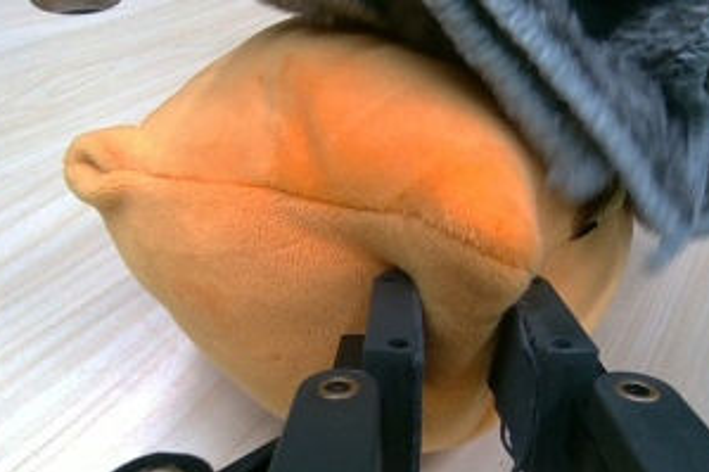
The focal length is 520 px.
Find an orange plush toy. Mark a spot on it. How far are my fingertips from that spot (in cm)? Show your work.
Where the fingertips would meet: at (456, 318), depth: about 11.4 cm
Orange plush toy: at (314, 224), depth: about 9.5 cm
Ahead = object depth - fingertip depth = 9.5 - 11.4 = -1.9 cm
Right of the fingertips: about -2.8 cm
Down from the fingertips: about -1.9 cm
Straight-line distance = sqrt(ahead^2 + right^2 + down^2) = sqrt((-1.9)^2 + (-2.8)^2 + (-1.9)^2) = 3.9 cm
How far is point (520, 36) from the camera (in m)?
0.09
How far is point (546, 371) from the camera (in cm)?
7.5
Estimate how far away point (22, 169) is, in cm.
21.5
